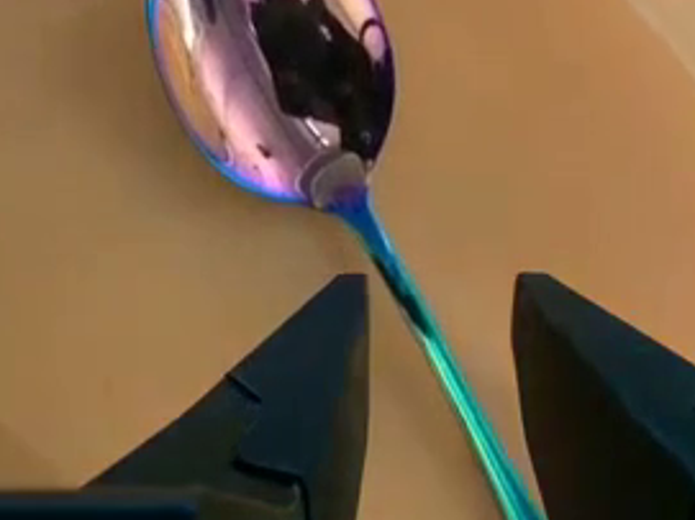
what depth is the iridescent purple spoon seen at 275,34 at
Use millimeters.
About 139 mm.
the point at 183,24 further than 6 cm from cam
Yes.
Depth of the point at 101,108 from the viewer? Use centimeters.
About 16.2 cm.
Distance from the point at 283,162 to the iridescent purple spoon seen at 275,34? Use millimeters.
About 22 mm.
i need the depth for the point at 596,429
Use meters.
About 0.079 m.
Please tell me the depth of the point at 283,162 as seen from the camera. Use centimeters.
About 14.6 cm.
